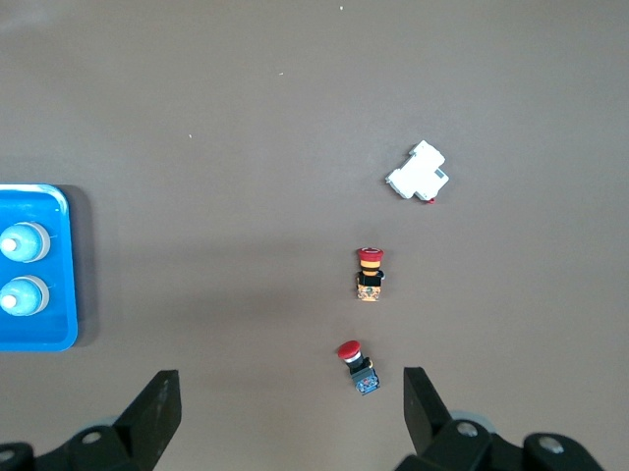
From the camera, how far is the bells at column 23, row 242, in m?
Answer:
0.571 meters.
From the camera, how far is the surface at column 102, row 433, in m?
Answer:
0.106 meters.
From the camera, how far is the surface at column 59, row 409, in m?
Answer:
0.644 meters.
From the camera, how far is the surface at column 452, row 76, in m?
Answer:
0.559 meters.
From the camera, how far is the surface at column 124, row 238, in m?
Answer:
0.604 meters.
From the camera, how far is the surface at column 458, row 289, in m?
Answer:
0.595 meters.
